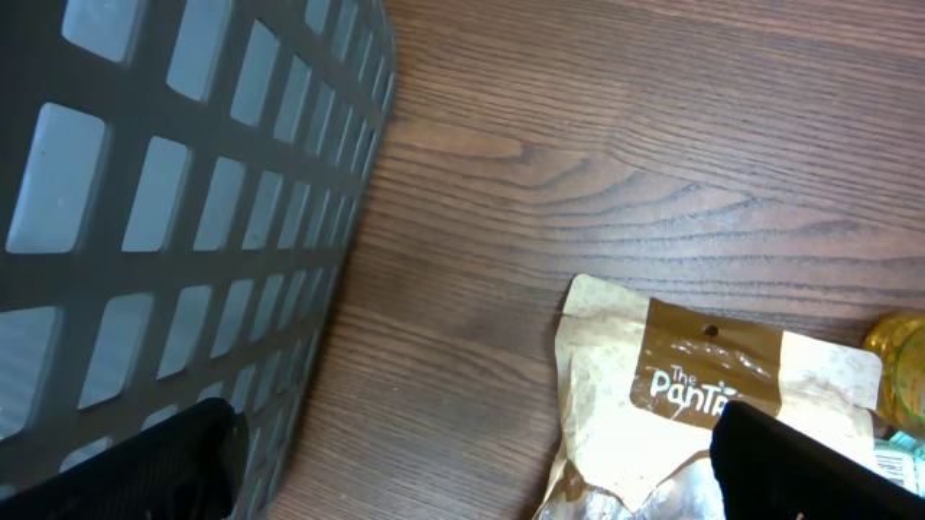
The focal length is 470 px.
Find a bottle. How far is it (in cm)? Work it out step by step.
Location: (893, 340)
Opposite edges: (893, 315), (893, 425)
Size in the image = 425 - 315 = 110 px
Physical size: about 5.6 cm
Depth = focal length * physical size / size in the image = 470 * 5.6 / 110 = 23.9 cm
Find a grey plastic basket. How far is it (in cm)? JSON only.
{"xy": [194, 110], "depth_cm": 12.1}
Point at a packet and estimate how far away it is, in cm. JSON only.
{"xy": [656, 361], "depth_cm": 24.1}
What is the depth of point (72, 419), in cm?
11.2
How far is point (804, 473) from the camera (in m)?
0.069
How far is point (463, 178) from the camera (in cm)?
28.4
